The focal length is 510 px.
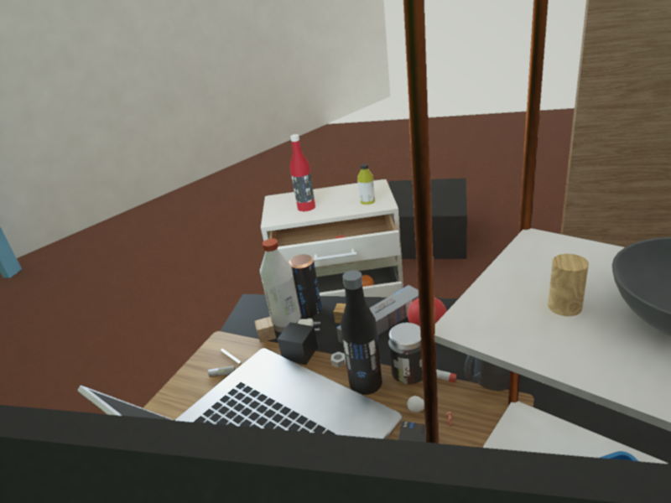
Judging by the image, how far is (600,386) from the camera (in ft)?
1.388

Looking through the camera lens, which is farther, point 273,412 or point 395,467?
point 273,412

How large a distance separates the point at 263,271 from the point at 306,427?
32.3 centimetres

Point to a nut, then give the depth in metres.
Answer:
(340, 359), 0.975 metres

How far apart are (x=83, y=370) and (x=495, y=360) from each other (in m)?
2.283

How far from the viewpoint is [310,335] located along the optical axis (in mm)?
978

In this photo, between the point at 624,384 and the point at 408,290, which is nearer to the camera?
the point at 624,384

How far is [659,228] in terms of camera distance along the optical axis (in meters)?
2.031

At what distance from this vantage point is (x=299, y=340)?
95.5 centimetres

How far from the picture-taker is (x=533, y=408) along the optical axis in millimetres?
806

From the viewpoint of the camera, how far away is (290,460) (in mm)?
228

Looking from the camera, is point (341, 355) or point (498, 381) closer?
point (498, 381)

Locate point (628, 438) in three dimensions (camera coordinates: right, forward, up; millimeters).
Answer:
(435, 749, -277)

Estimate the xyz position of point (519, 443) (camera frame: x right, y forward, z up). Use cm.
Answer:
(27.4, 75.3, -28.7)

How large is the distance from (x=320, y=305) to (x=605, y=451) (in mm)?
594

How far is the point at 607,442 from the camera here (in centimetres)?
73.7

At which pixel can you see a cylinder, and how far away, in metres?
(568,284), 0.488 metres

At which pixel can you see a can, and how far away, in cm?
(306, 285), 106.1 cm

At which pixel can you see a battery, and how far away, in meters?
[221,371], 0.969 meters

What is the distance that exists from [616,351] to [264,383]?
0.625 meters

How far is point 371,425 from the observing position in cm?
81.3
